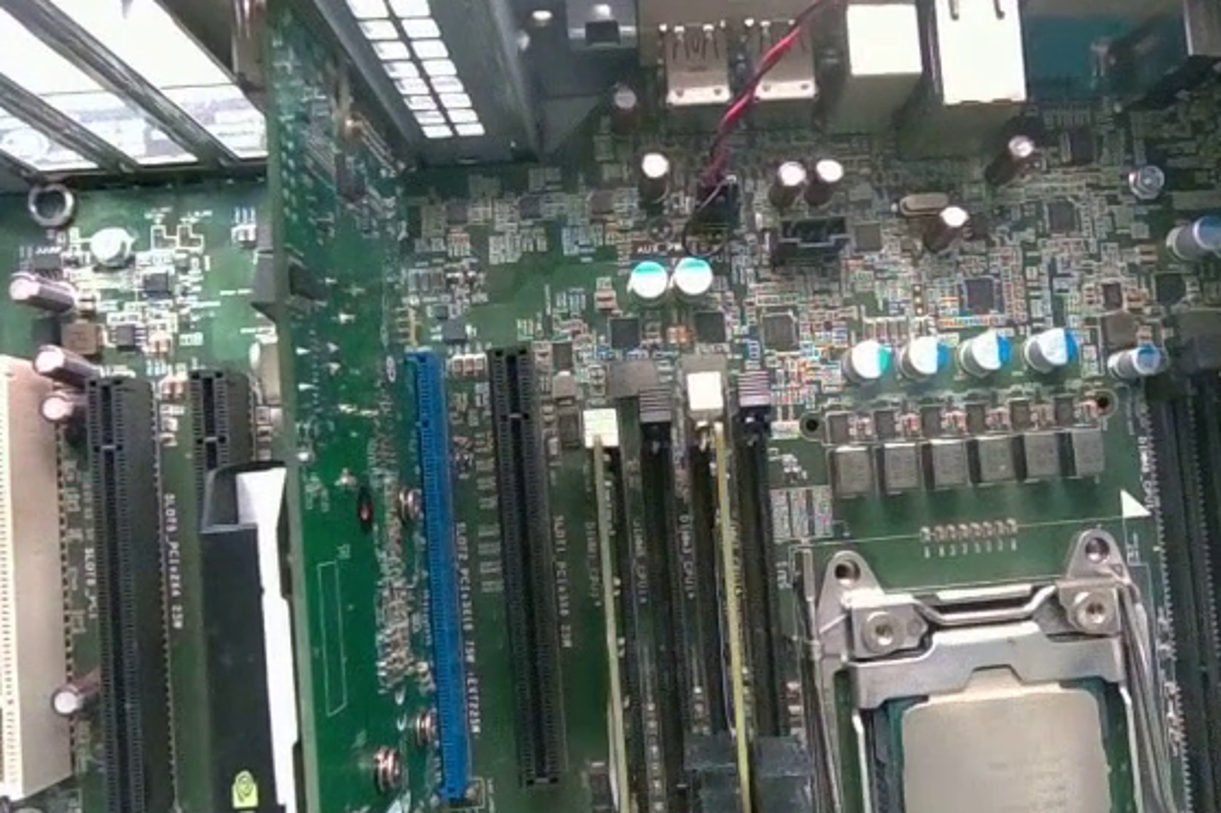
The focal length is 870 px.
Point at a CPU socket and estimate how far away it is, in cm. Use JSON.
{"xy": [1003, 750], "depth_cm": 18.0}
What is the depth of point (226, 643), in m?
0.11
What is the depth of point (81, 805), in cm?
17.7
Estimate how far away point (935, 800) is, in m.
0.18
